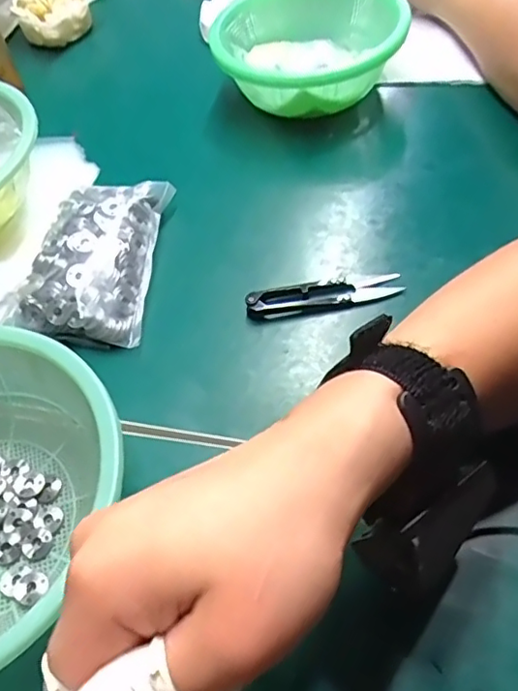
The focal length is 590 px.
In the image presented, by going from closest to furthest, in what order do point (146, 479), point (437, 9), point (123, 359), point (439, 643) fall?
point (439, 643) → point (146, 479) → point (123, 359) → point (437, 9)

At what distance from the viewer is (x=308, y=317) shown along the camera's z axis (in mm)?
395

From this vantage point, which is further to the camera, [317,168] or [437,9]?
[437,9]

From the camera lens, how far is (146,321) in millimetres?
399

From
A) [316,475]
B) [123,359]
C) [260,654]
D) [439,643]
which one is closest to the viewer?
[260,654]

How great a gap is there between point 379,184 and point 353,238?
7.0 centimetres

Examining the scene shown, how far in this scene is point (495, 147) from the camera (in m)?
0.496

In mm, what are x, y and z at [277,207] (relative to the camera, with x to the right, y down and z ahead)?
(14, -109, 476)

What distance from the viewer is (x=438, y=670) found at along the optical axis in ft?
0.860

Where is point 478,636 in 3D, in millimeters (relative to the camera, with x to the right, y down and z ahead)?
(103, 136, 272)

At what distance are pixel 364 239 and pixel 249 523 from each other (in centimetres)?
29.8

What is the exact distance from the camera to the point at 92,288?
0.398 metres

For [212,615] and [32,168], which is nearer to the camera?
[212,615]

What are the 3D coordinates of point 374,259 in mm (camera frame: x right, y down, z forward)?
(81, -60, 422)

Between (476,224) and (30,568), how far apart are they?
1.230 feet

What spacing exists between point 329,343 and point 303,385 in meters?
0.036

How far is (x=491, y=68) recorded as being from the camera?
0.510 m

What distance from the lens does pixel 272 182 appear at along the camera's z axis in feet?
1.617

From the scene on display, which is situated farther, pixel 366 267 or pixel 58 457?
pixel 366 267

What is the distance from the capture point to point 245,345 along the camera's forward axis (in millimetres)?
389

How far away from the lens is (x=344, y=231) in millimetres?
446

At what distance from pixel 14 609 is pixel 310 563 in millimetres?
196

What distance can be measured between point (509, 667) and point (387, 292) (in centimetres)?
23.0
